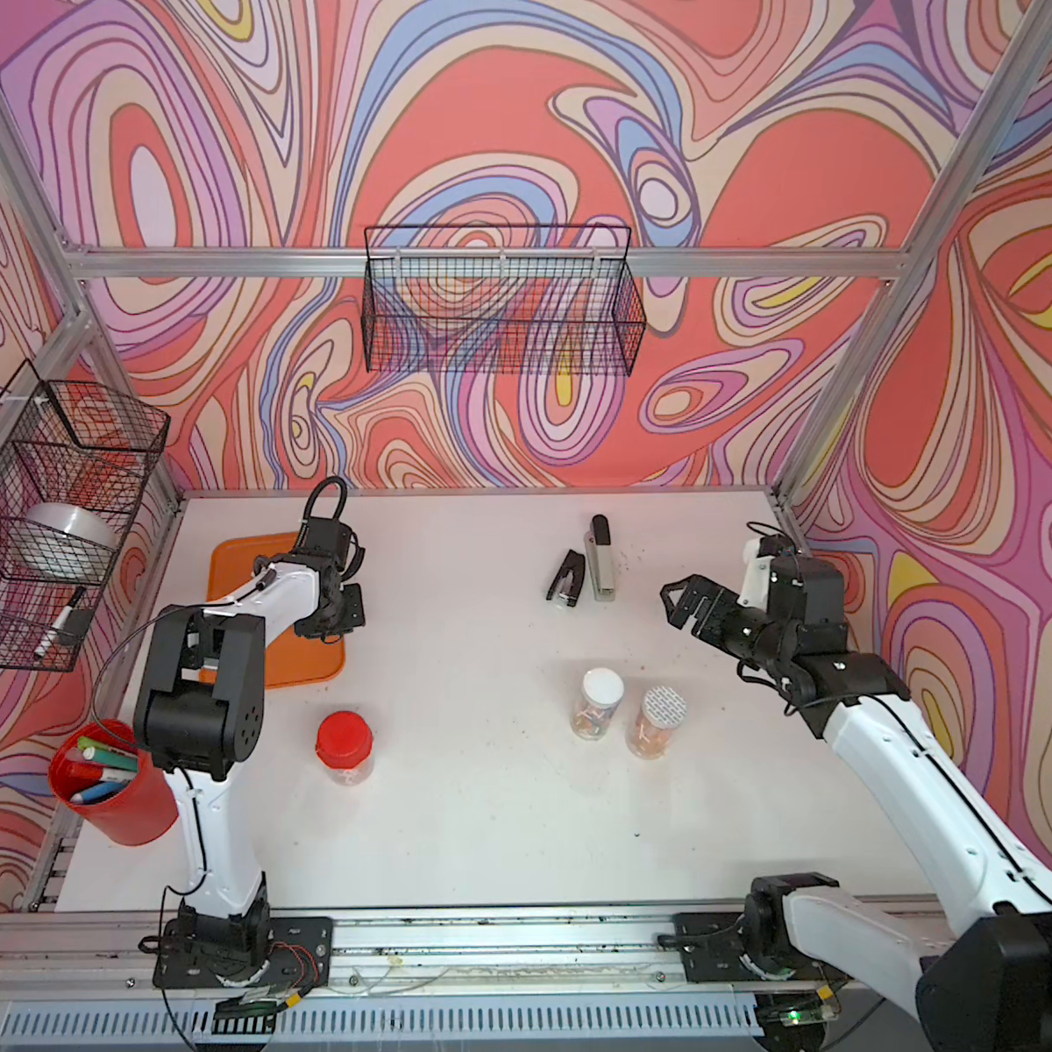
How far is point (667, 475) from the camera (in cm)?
125.6
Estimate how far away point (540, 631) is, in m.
1.06
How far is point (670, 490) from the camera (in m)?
1.26
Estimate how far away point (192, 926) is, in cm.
64.3
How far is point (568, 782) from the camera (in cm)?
88.1
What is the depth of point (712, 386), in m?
1.10
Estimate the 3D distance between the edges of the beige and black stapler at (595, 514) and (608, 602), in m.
0.15
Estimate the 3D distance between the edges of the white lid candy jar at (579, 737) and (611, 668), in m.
0.12
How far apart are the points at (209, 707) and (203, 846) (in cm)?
15.5
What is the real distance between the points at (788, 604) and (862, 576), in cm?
54.2
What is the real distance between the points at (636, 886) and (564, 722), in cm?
22.6
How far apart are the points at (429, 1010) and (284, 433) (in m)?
0.90
